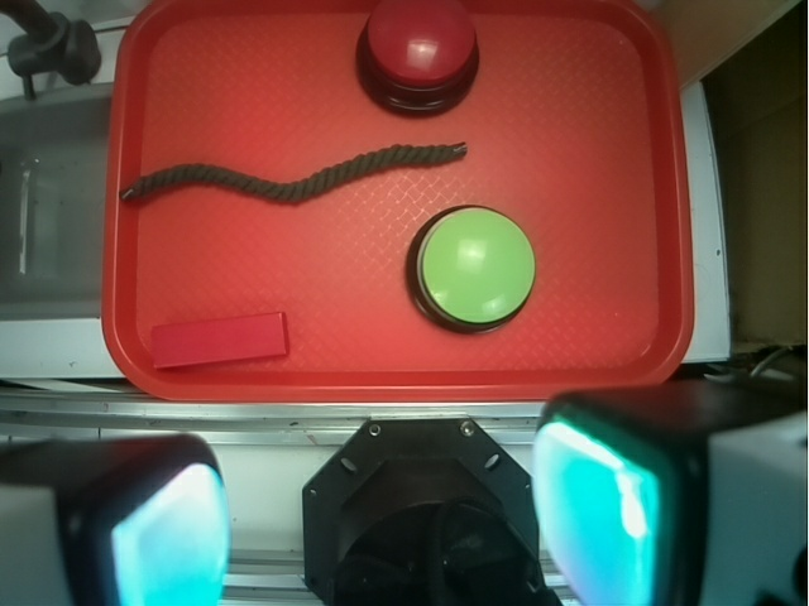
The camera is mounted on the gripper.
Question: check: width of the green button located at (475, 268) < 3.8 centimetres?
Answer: no

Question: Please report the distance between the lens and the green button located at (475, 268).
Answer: 25.8 centimetres

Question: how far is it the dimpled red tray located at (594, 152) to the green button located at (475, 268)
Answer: 13.6 centimetres

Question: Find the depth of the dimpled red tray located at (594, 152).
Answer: 29.5 centimetres

